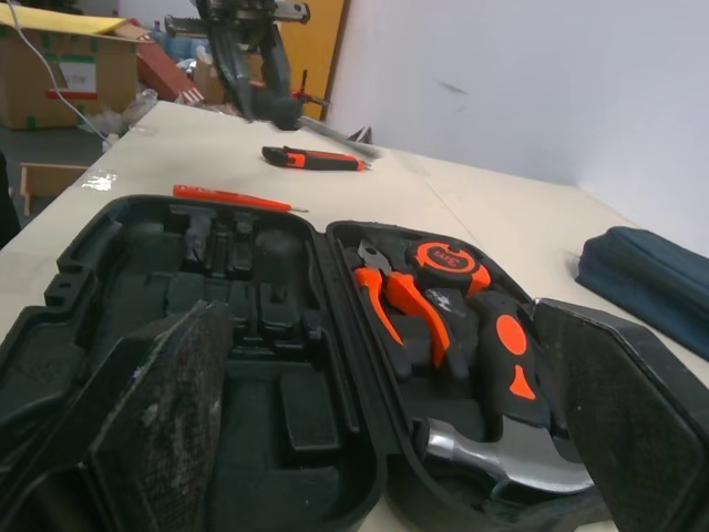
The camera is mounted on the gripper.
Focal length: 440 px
1. Which is nearer in depth, the utility knife at (314, 157) or pixel (283, 200)?
Options: pixel (283, 200) | the utility knife at (314, 157)
pixel (283, 200)
2. What depth would a depth sensor at the camera report for pixel (143, 176)?
Options: 62.2 centimetres | 97.3 centimetres | 25.5 centimetres | 39.8 centimetres
39.8 centimetres
3. Pixel (565, 180) — depth?
Options: 84.7 centimetres | 29.7 centimetres | 50.1 centimetres
84.7 centimetres
4. Does pixel (285, 180) lie farther from the camera than pixel (414, 318)?
Options: Yes | No
Yes
5. Need the farther of pixel (676, 430) and pixel (346, 328) from the camera.
Options: pixel (346, 328) | pixel (676, 430)
pixel (346, 328)
